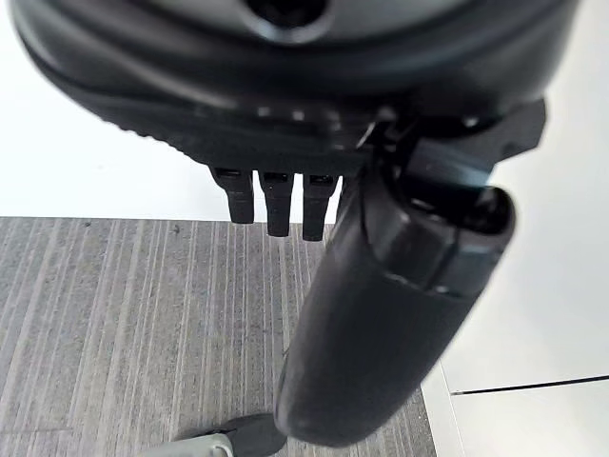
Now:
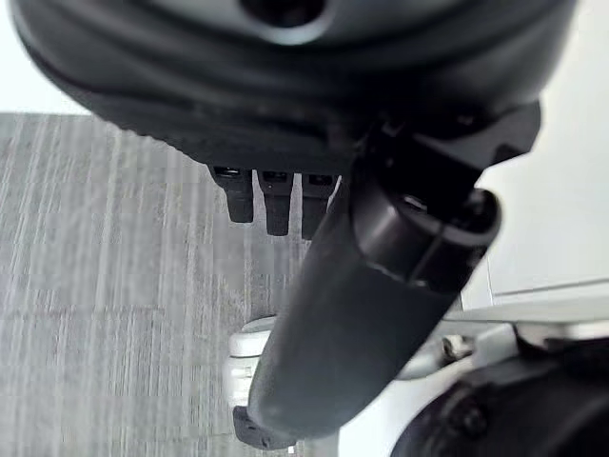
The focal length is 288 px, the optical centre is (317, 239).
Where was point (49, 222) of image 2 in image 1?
out of view
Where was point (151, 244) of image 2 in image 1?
[70, 350]
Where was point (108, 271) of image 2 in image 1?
[14, 386]
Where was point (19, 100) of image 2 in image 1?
out of view
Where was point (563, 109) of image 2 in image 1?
hidden
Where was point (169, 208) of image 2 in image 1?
[98, 309]
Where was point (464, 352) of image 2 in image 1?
out of view
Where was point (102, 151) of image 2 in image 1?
[35, 250]
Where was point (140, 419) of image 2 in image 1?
out of view
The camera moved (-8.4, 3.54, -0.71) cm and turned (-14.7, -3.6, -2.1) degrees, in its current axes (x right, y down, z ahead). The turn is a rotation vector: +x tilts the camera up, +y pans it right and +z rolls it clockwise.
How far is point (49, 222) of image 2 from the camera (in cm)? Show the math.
In image 1: out of view, so can't triangulate
Estimated depth: about 58.9 cm
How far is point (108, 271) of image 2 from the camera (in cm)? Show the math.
In image 1: (14, 386)
Lens distortion: too large to triangulate
Estimated depth: about 58.4 cm
